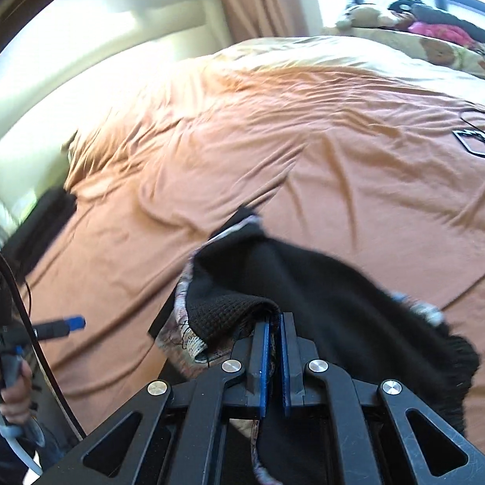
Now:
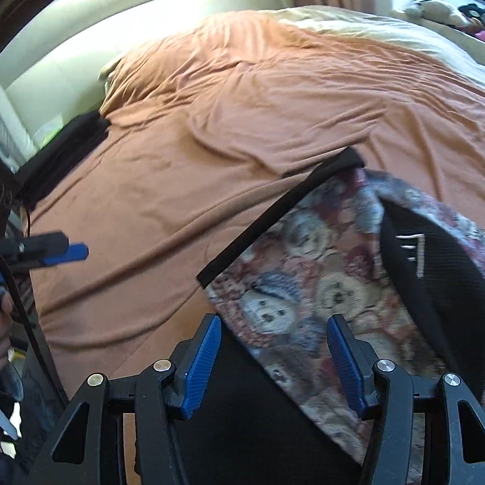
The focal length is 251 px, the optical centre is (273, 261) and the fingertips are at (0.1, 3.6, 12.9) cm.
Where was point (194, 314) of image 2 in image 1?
[157, 359]
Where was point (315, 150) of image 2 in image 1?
[239, 203]
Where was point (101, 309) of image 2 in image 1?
[94, 361]
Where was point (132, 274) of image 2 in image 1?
[110, 333]
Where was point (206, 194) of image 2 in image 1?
[156, 261]
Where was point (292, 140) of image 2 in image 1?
[220, 197]
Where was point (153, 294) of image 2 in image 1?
[126, 347]
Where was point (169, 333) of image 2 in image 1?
[141, 376]
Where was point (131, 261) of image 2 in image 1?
[108, 323]
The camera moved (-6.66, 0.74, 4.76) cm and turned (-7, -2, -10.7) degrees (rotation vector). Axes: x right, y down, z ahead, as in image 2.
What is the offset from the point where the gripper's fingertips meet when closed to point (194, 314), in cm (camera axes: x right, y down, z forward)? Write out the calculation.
Match in image 1: (157, 359)
Lens distortion: too large to triangulate
Depth by eye ≈ 21.0 cm
Right of the camera ≈ -6.9 cm
Down from the camera ≈ 4.6 cm
From the fingertips = (right, down, depth) - fingertips = (-6.9, 4.6, 21.0) - (0.1, 3.6, 12.9) = (-7.0, 1.0, 8.1) cm
Between the fingers? no
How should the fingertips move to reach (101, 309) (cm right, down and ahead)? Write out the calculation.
Match in image 1: (94, 361)
Lens distortion: too large to triangulate
Depth by eye ≈ 21.2 cm
Right of the camera ≈ -17.9 cm
Down from the camera ≈ 4.9 cm
From the fingertips = (right, down, depth) - fingertips = (-17.9, 4.9, 21.2) - (0.1, 3.6, 12.9) = (-18.0, 1.3, 8.3) cm
Between the fingers? no
